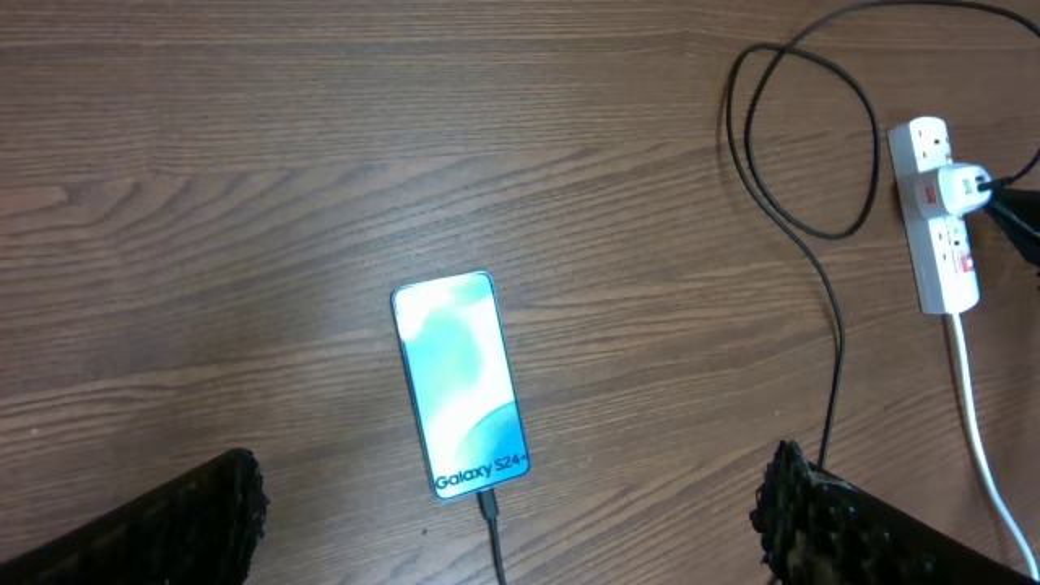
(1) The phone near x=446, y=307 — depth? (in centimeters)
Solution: 38.9 cm.
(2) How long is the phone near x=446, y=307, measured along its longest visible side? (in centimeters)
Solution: 15.7 cm.
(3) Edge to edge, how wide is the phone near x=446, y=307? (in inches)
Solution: 2.9 in.
